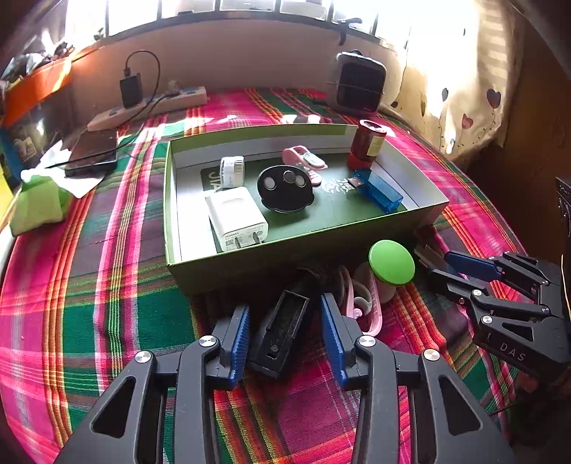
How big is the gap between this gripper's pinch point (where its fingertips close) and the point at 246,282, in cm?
2.6

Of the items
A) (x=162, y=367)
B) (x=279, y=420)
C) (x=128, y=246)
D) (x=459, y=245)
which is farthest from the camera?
(x=459, y=245)

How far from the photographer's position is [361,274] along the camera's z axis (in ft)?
0.455

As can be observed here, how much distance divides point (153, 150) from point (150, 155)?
13mm

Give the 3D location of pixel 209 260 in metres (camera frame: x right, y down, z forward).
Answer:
(-0.037, 0.008, 0.103)

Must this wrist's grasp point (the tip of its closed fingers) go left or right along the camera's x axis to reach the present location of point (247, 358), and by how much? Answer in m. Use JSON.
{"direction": "left", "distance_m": 0.018}

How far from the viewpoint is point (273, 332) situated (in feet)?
0.340

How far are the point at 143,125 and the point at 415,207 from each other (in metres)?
0.423

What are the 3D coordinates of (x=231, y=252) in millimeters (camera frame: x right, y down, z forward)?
(-26, 5, 105)

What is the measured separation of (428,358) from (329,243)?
8.9 cm

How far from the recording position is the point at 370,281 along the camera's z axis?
12.6cm

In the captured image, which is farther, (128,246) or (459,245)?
(459,245)

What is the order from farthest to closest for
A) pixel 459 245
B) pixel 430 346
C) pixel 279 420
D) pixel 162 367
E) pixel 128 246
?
pixel 459 245 → pixel 128 246 → pixel 430 346 → pixel 279 420 → pixel 162 367

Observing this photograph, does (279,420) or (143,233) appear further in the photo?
(143,233)

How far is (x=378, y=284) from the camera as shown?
0.428 ft

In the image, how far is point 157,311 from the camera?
0.382ft

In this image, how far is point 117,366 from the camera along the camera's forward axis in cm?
8.8

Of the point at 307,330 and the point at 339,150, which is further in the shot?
the point at 339,150

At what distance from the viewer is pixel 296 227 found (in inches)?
6.62

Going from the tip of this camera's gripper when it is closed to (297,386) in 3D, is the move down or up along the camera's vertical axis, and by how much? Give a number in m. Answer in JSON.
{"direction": "down", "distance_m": 0.044}

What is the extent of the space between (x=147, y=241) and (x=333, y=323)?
0.469 feet

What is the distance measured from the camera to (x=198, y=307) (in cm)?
12.3

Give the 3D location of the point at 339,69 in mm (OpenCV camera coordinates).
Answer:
(104, -326, 311)

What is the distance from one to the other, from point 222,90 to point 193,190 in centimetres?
40.4

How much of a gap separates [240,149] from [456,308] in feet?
0.840

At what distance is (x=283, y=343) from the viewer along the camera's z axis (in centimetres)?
10.0

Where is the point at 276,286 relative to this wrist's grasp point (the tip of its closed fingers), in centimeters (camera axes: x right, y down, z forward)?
(-0.5, -0.7, 0.7)
